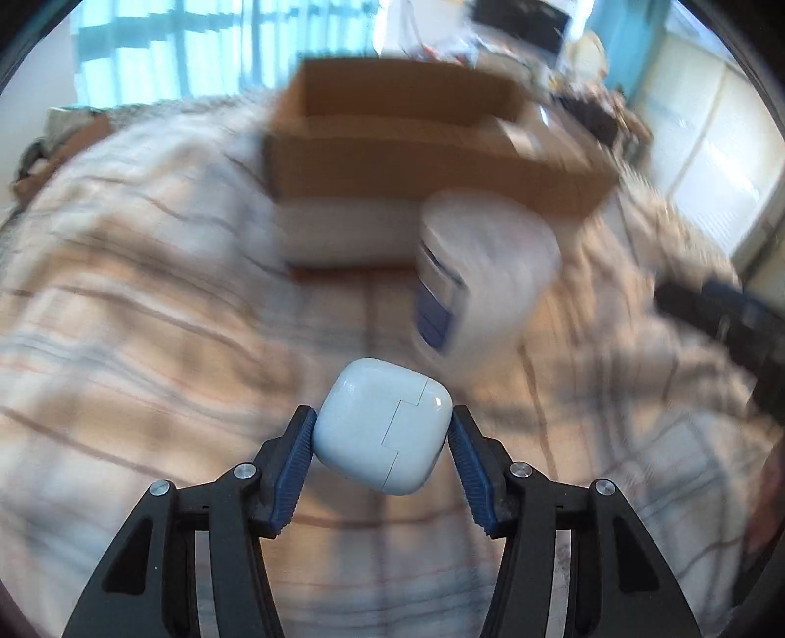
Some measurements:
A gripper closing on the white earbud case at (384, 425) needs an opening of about 4.6 centimetres.
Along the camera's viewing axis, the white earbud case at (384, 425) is 10.2 centimetres out.
